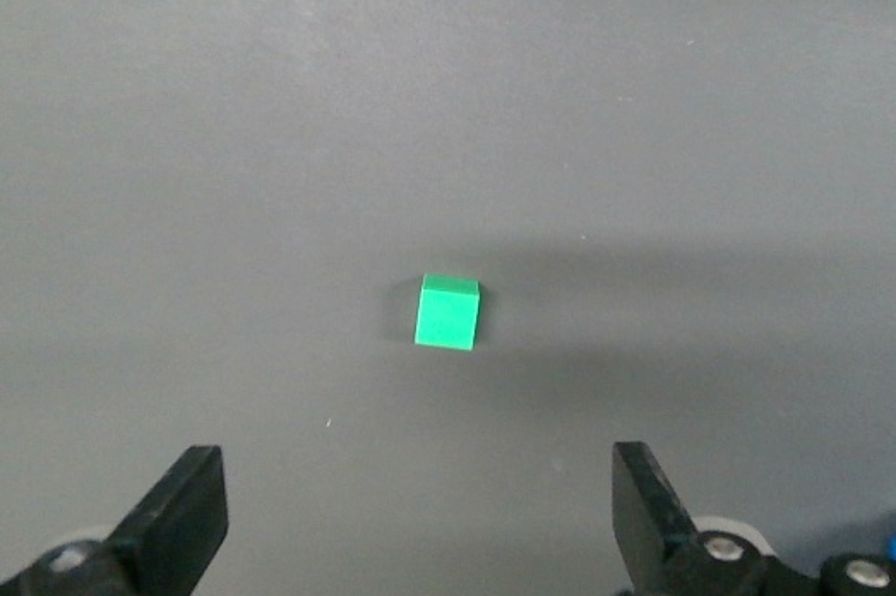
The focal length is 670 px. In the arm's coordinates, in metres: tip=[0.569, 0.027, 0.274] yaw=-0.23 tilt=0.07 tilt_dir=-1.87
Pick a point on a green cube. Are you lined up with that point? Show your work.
Green cube: at (448, 298)
Spot straight below the gripper: (449, 266)
Offset right in the picture ≈ 0.000 m
Offset up in the picture ≈ -0.012 m
Picture right, in the arm's axes = (cos(yaw), sin(yaw)) = (cos(-0.23), sin(-0.23)) = (0.974, -0.228)
Picture up, in the arm's axes = (-sin(yaw), cos(yaw)) = (0.228, 0.974)
Move = offset right * picture right + offset up * picture up = 0.000 * (0.974, -0.228) + (-0.012) * (0.228, 0.974) = (-0.003, -0.012) m
New position = tip + move = (0.569, 0.027) + (-0.003, -0.012) = (0.566, 0.015) m
Distance to move = sqrt((-0.003)^2 + (-0.012)^2) = 0.012 m
Lined up (within 0.02 m)? 0.012 < 0.02, so yes
